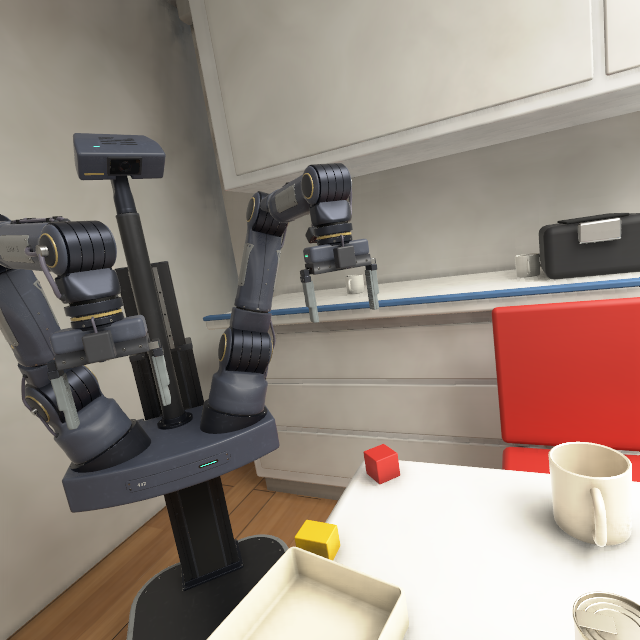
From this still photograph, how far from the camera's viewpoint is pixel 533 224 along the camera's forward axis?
1.860 m

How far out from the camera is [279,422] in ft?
6.276

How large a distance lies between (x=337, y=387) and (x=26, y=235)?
4.420 ft

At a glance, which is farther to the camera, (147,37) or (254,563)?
(147,37)

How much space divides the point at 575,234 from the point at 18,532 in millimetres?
2251

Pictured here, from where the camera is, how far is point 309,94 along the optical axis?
1.624 metres

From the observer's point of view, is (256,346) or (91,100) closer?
(256,346)

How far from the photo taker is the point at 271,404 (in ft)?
6.262

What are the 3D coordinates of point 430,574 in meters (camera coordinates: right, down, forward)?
(0.137, 0.316, 0.502)

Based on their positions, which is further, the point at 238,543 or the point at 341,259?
the point at 238,543

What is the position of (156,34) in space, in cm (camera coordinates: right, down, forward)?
(-90.3, -157.7, 223.4)

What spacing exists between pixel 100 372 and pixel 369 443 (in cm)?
123.3

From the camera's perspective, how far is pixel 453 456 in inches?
62.58

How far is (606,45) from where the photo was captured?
121.9 cm

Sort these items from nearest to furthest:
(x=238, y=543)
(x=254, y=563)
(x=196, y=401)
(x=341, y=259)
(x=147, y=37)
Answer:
(x=341, y=259) < (x=196, y=401) < (x=254, y=563) < (x=238, y=543) < (x=147, y=37)

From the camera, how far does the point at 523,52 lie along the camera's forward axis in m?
1.306

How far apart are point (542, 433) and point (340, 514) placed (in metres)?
0.863

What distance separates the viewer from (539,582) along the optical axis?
46.8 cm

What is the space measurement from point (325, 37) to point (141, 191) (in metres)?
1.155

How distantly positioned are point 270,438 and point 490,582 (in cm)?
59.2

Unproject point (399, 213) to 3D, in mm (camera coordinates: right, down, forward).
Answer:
(413, -553, 2099)

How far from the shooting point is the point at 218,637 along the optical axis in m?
0.421

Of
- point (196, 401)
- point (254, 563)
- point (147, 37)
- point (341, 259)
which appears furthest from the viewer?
point (147, 37)
